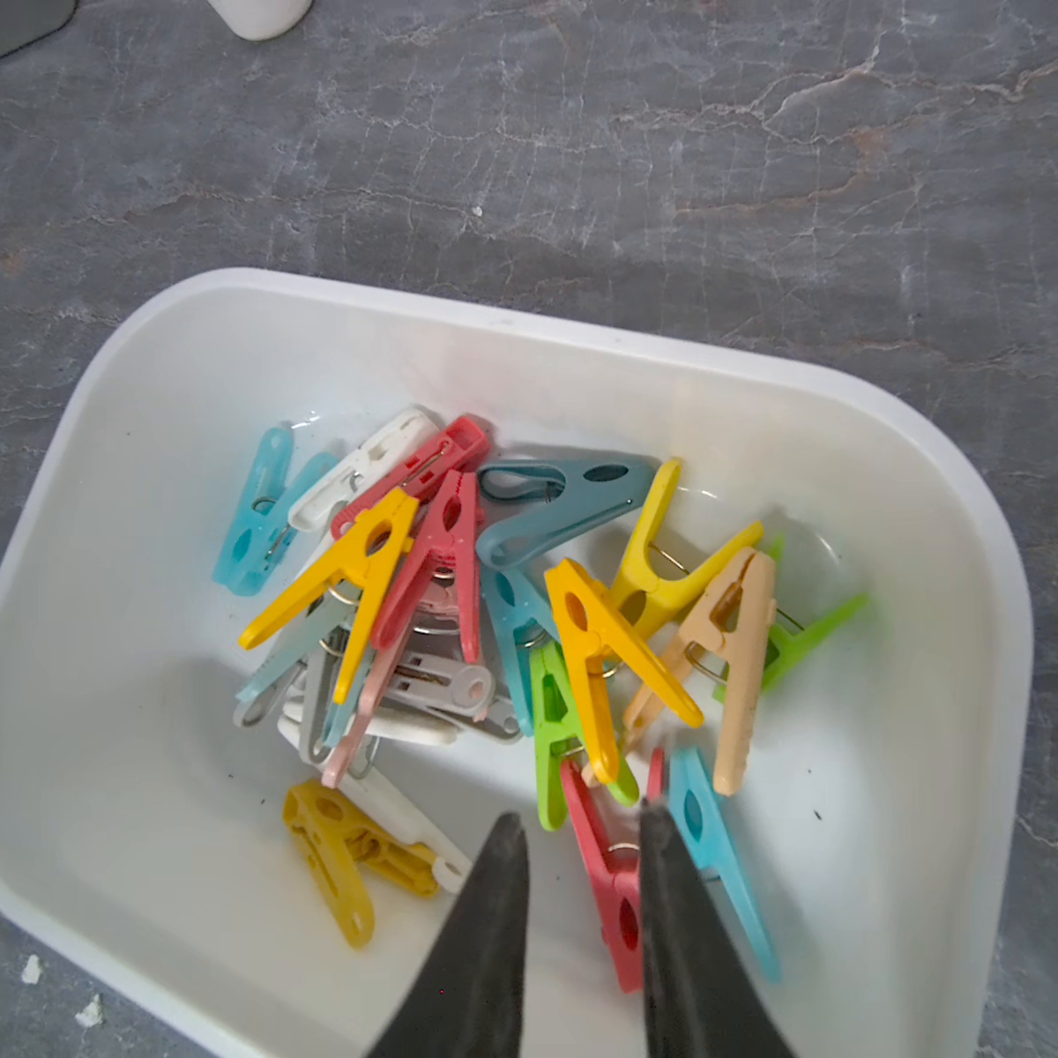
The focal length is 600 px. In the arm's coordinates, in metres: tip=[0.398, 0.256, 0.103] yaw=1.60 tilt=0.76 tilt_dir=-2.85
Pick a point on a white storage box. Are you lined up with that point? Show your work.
White storage box: at (126, 843)
Going straight down, the gripper lands at: (636, 785)
Offset right in the picture: about -0.142 m
Offset up in the picture: about -0.017 m
Picture right, in the arm's axes = (cos(yaw), sin(yaw)) = (cos(1.60), sin(1.60)) = (-0.029, 1.000)
Picture up, in the arm's axes = (-sin(yaw), cos(yaw)) = (-1.000, -0.029)
Move = offset right * picture right + offset up * picture up = -0.142 * (-0.029, 1.000) + (-0.017) * (-1.000, -0.029) = (0.021, -0.142) m
Goal = tip + move = (0.398, 0.256) + (0.021, -0.142) = (0.419, 0.114) m
Length of the move = sqrt(0.021^2 + (-0.142)^2) = 0.144 m
Lined up (within 0.02 m)? 0.144 >= 0.02, so no
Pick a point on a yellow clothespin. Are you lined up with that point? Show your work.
Yellow clothespin: at (361, 560)
Going straight down, the gripper lands at: (636, 785)
Offset right in the picture: about -0.077 m
Offset up in the picture: about 0.057 m
Picture right, in the arm's axes = (cos(yaw), sin(yaw)) = (cos(1.60), sin(1.60)) = (-0.029, 1.000)
Picture up, in the arm's axes = (-sin(yaw), cos(yaw)) = (-1.000, -0.029)
Move = offset right * picture right + offset up * picture up = -0.077 * (-0.029, 1.000) + 0.057 * (-1.000, -0.029) = (-0.055, -0.079) m
Goal = tip + move = (0.398, 0.256) + (-0.055, -0.079) = (0.343, 0.177) m
Length of the move = sqrt((-0.055)^2 + (-0.079)^2) = 0.096 m
Lined up (within 0.02 m)? 0.096 >= 0.02, so no
